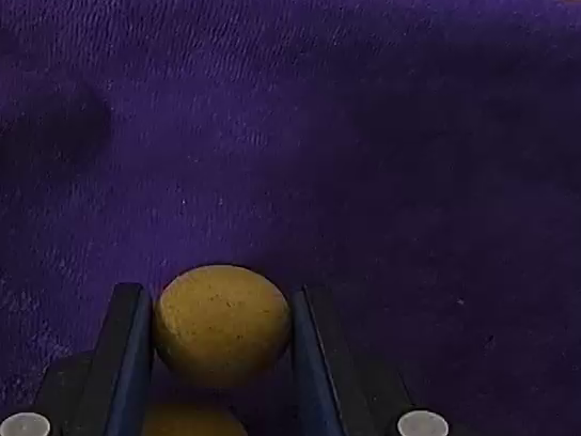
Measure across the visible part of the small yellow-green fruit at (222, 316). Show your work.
Actual size ≈ 2.3 cm
Opposite edges: (222, 265), (222, 388)
Size in the image = 388 − 265 = 123 px
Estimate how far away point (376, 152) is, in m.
0.175
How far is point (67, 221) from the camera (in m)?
0.152
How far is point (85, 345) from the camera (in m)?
0.137
